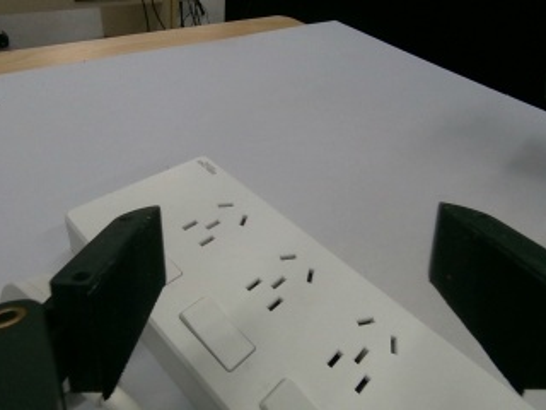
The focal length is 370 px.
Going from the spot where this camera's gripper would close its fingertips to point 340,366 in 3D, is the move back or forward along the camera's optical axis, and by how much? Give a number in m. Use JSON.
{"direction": "forward", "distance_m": 0.024}

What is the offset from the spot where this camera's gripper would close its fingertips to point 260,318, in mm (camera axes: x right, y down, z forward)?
(-11, 38, 32)

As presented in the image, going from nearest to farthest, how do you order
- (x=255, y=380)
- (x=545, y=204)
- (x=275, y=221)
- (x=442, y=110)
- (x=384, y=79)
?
1. (x=255, y=380)
2. (x=275, y=221)
3. (x=545, y=204)
4. (x=442, y=110)
5. (x=384, y=79)

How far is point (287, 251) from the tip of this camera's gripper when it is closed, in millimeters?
63

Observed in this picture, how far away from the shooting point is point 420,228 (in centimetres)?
24.2

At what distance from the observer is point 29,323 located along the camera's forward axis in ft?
0.197

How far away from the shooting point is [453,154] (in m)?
0.325

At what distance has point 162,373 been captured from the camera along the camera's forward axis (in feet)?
0.478

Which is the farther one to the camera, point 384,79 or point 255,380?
point 384,79

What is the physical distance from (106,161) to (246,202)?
104 millimetres

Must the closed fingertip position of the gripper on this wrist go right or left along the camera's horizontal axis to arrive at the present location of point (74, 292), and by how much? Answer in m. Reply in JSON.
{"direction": "left", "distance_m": 0.042}

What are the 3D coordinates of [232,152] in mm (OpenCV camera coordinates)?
(-29, -38, 266)

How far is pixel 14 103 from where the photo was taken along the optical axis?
26.2cm

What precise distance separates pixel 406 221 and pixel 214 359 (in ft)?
0.537

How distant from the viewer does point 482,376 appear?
0.477ft

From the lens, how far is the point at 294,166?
26.7cm

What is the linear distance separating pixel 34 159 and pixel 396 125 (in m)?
0.294

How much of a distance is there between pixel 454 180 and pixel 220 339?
0.776 ft

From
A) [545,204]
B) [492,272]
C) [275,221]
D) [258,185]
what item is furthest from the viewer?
[545,204]

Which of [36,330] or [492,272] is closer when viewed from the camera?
[36,330]

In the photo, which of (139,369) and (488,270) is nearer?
(488,270)

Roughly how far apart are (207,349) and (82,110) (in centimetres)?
22.1

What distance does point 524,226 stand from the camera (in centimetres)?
26.5

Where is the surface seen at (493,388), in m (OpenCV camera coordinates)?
(0.084, 0.070, 0.143)

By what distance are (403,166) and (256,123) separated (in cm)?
12.1

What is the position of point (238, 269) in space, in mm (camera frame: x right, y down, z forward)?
(-15, 28, 161)

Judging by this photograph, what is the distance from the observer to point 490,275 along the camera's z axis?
0.081 meters
